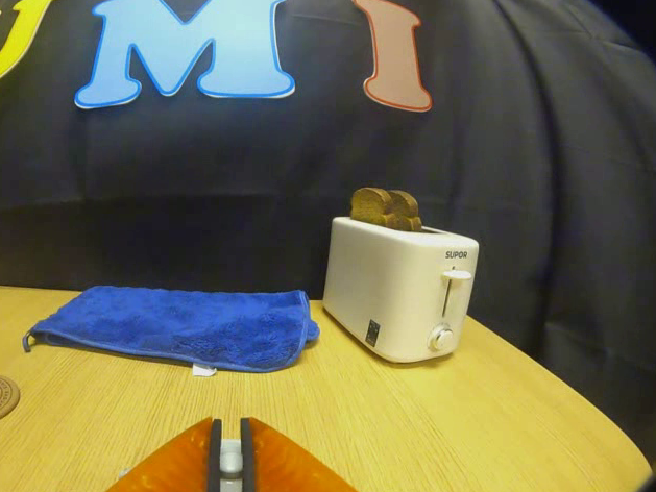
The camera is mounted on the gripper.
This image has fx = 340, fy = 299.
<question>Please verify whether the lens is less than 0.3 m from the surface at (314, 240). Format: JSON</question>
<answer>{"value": false}</answer>
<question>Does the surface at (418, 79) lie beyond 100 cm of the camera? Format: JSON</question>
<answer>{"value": false}</answer>
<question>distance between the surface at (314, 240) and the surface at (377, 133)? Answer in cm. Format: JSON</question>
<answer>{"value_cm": 26.2}</answer>
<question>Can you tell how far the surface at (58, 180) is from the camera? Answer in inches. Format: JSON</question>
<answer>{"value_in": 16.8}</answer>
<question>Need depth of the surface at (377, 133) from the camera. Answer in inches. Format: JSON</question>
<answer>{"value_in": 23.9}</answer>
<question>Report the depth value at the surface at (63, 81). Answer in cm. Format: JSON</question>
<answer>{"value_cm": 38.8}</answer>
